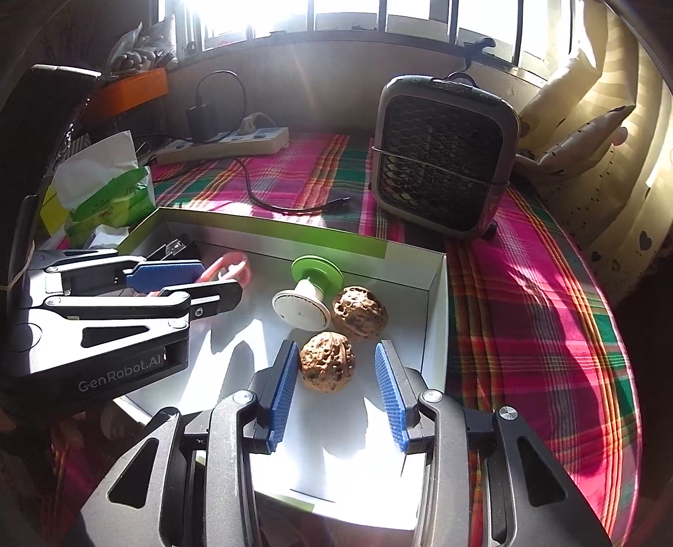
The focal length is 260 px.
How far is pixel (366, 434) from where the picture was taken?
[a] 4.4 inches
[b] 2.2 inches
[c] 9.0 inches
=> [a] 4.4 inches
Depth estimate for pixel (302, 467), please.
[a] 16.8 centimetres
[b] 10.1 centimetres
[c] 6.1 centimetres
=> [b] 10.1 centimetres
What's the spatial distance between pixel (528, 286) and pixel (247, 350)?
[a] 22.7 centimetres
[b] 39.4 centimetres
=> [a] 22.7 centimetres
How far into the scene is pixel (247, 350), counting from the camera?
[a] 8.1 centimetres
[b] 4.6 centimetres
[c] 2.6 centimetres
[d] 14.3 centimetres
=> [d] 14.3 centimetres
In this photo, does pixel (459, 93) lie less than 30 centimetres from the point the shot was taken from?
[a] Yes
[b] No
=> [a] Yes
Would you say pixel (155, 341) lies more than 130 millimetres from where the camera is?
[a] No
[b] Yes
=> [a] No
